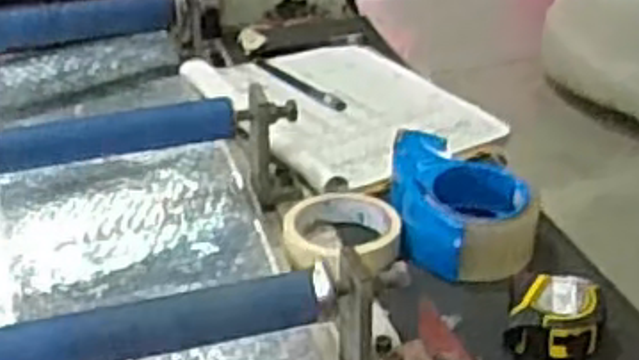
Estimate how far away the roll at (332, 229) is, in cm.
89.9
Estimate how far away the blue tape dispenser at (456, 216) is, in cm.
89.1
